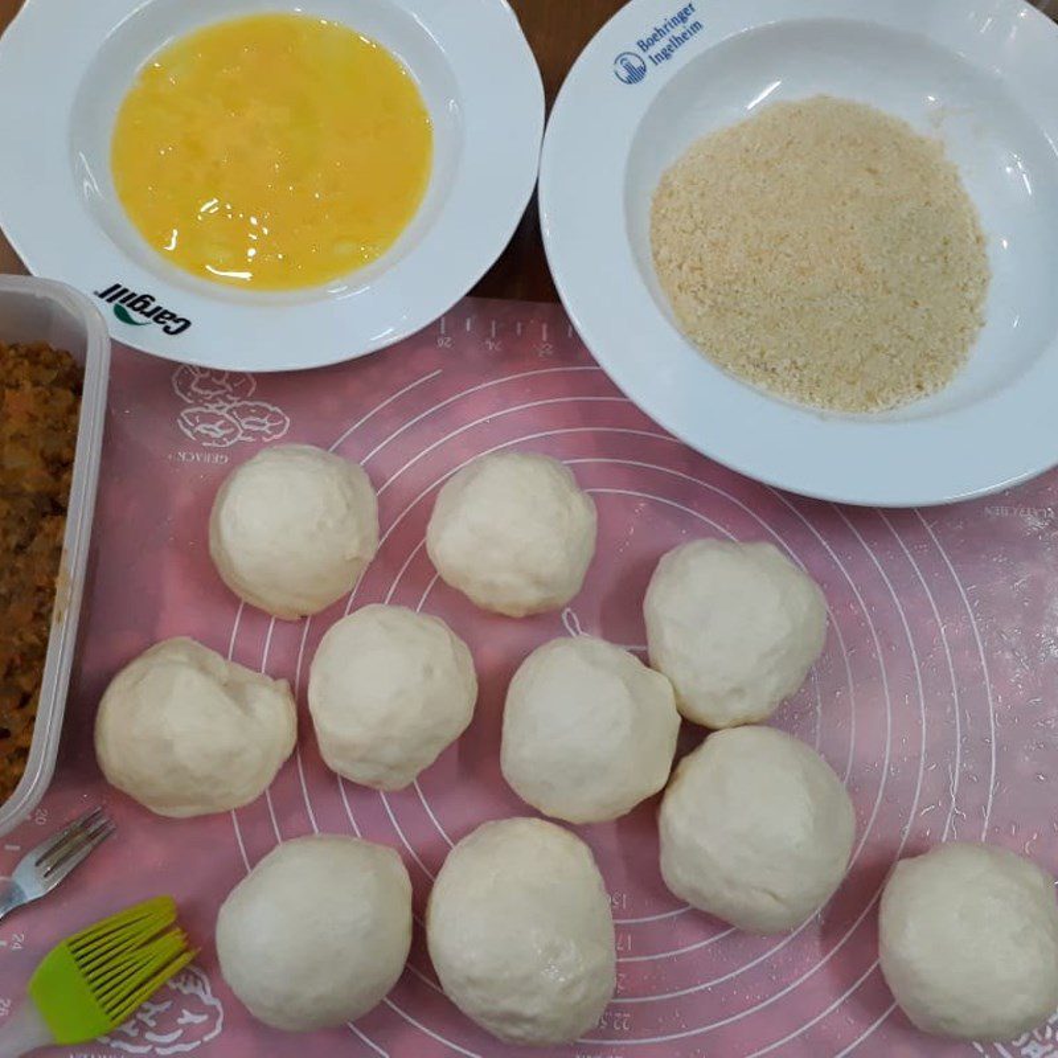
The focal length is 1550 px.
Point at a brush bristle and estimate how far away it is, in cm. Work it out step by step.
Position in the image: (130, 955)
Opposite edges: (90, 989), (175, 915)
Span in the image = sqrt((175 - 90)^2 + (989 - 915)^2) = 113 px
True span: about 3.5 cm
Depth = focal length * true span / span in the image = 1550 * 3.5 / 113 = 48.0 cm
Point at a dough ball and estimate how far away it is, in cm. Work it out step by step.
Position in the image: (524, 933)
Opposite edges: (497, 824), (548, 1044)
Span in the image = sqrt((548 - 497)^2 + (1044 - 824)^2) = 226 px
True span: about 6.9 cm
Depth = focal length * true span / span in the image = 1550 * 6.9 / 226 = 47.3 cm
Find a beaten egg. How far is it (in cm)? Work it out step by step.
Position in the image: (273, 152)
Opposite edges: (111, 160), (431, 142)
Span in the image = sqrt((431 - 111)^2 + (160 - 142)^2) = 321 px
True span: about 11.2 cm
Depth = focal length * true span / span in the image = 1550 * 11.2 / 321 = 54.1 cm
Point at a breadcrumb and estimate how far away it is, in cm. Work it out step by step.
Position in the image: (823, 254)
Opposite edges: (664, 175), (976, 331)
Span in the image = sqrt((976 - 664)^2 + (331 - 175)^2) = 349 px
True span: about 12.0 cm
Depth = focal length * true span / span in the image = 1550 * 12.0 / 349 = 53.3 cm
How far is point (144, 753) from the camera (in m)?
0.48
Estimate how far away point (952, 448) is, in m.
0.50
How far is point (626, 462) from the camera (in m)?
0.55
